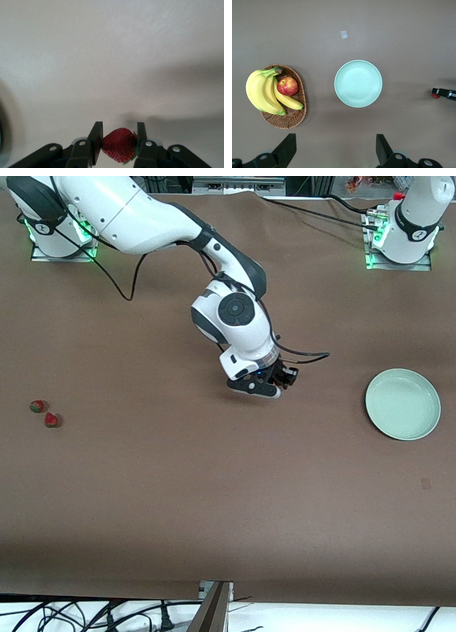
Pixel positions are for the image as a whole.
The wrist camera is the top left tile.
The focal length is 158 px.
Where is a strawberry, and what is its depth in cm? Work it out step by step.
Pixel: (119, 145)
Edges: (112, 158), (130, 131)
Apparent size = sqrt((130 - 112)^2 + (158 - 131)^2) = 32 px
Physical size ≈ 2.9 cm
Distance = focal length * physical size / apparent size = 158 * 2.9 / 32 = 14.3 cm
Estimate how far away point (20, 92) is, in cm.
24.7
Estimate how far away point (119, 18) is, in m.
0.173
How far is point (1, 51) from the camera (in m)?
0.245
